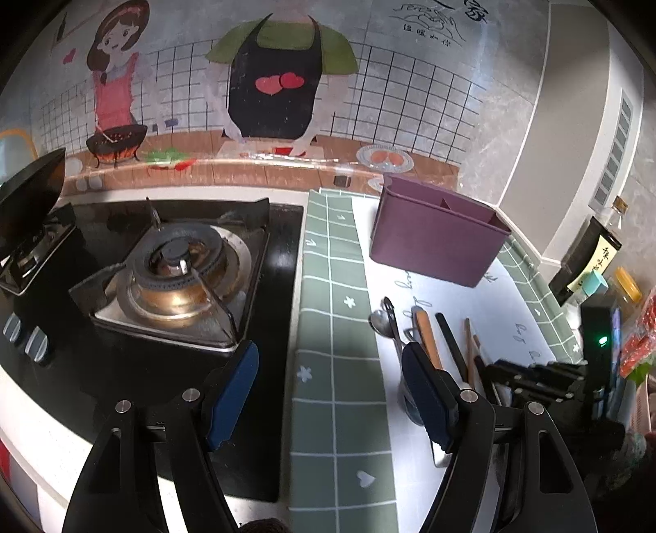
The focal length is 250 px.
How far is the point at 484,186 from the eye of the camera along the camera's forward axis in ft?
1.568

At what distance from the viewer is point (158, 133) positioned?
1.219 ft

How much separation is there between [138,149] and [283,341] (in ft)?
1.755

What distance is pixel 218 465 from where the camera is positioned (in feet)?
0.454

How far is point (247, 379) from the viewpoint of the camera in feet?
0.317

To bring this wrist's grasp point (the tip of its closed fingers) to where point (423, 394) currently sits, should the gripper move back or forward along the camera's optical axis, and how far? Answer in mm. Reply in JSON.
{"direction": "back", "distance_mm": 48}

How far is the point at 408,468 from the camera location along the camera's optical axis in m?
0.160

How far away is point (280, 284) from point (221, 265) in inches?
2.84

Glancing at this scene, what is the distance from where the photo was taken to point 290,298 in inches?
10.81

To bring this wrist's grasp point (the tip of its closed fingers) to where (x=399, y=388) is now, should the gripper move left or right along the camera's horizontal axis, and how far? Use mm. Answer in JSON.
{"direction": "right", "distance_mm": 68}

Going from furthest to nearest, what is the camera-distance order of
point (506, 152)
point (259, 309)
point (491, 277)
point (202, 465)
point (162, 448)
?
point (506, 152)
point (491, 277)
point (259, 309)
point (162, 448)
point (202, 465)

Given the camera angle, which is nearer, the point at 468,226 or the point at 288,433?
the point at 288,433

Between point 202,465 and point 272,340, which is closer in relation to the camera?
point 202,465

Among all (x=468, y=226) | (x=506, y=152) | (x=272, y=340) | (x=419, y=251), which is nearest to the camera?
(x=272, y=340)

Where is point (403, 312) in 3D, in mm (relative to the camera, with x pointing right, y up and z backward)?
(89, -42, -292)

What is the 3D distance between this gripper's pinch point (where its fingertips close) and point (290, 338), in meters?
0.116

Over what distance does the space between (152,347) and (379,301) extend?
258 mm

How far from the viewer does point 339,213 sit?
43.9 cm

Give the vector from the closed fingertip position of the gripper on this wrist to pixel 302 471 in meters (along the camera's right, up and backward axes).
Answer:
(-0.020, -0.112, -0.018)

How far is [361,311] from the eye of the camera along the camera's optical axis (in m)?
0.282

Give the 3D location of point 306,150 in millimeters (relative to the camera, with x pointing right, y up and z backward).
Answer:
(-42, 242, -436)

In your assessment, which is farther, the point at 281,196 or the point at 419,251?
the point at 281,196

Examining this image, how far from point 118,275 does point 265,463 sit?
0.279 metres

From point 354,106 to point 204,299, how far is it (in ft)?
1.307

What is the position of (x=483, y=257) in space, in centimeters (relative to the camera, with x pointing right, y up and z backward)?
(21.6, 2.8, -30.6)

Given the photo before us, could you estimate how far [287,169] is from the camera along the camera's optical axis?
0.452 metres

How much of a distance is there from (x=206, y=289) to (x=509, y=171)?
2.098ft
